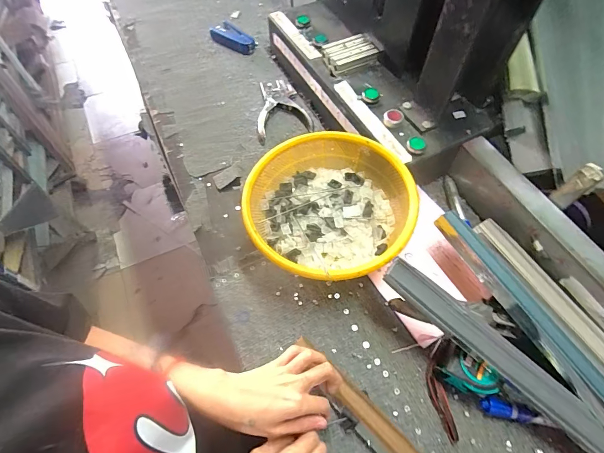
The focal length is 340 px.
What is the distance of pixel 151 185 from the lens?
1656 mm

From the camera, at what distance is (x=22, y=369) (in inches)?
7.90

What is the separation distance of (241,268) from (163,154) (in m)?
0.28

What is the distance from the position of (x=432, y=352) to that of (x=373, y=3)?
0.57m

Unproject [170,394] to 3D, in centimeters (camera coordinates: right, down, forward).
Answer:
(-9.7, 12.4, 24.7)

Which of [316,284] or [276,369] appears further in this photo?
[316,284]

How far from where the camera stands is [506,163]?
0.49 m

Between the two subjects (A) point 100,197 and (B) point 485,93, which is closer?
(B) point 485,93

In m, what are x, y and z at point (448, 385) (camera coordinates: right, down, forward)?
(0.180, 0.196, 0.412)

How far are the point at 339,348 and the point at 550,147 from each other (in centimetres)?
39.9

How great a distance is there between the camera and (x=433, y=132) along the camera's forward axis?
512 millimetres

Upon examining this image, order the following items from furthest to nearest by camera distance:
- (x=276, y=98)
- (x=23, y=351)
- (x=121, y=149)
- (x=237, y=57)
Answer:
(x=121, y=149), (x=237, y=57), (x=276, y=98), (x=23, y=351)

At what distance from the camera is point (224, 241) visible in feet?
1.68

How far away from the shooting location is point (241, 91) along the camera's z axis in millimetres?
678

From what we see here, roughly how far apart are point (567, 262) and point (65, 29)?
8.959 feet

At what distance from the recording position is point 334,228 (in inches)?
19.29

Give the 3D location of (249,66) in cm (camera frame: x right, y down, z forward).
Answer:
(-11.3, -34.2, 71.6)

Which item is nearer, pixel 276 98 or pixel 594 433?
pixel 594 433

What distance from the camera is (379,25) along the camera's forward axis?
1.870ft

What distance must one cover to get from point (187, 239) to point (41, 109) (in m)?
0.80

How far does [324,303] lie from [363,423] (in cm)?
14.8

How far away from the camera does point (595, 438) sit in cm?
34.4

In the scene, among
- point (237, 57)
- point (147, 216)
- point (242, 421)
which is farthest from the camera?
point (147, 216)
